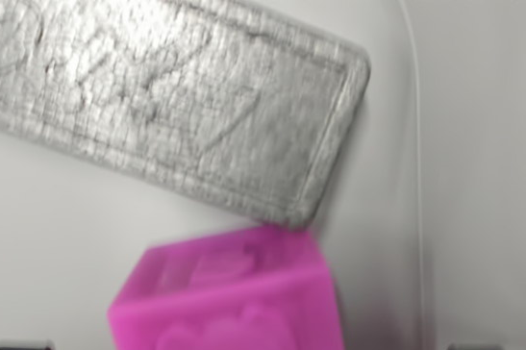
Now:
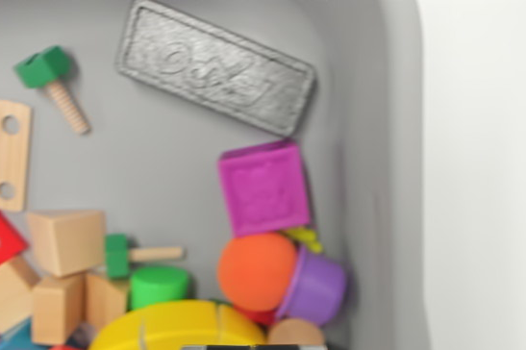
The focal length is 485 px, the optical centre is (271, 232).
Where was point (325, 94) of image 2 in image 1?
[381, 121]
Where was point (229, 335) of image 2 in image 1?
out of view
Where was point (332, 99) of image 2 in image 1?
[398, 132]
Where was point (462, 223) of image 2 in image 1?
out of view
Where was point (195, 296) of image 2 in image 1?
out of view
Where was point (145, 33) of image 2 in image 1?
out of view
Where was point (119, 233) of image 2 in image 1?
out of view
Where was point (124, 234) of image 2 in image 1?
out of view
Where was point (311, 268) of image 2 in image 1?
out of view
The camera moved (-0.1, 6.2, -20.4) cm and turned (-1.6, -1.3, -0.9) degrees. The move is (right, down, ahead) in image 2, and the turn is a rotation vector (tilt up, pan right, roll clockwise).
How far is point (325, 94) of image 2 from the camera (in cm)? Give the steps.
In image 1: (381, 121)
Lens distortion: small
Without the rotation = (381, 121) rotated by (1.6, 1.3, 0.9) degrees = (395, 108)
Disparity in x = 395 - 325 = 70 px
Pixels from centre = 395 - 271 = 124 px
Depth = (focal length · move right - pixels from centre · move ahead) / disparity = (485 · (-0.1) - 124 · (-20.4)) / 70 = (-48.5 - (-2529.6)) / 70 = 2481.1 / 70 = 35.4 cm
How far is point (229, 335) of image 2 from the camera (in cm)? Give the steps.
In image 1: out of view, so can't triangulate
Estimated depth ≈ 34.5 cm
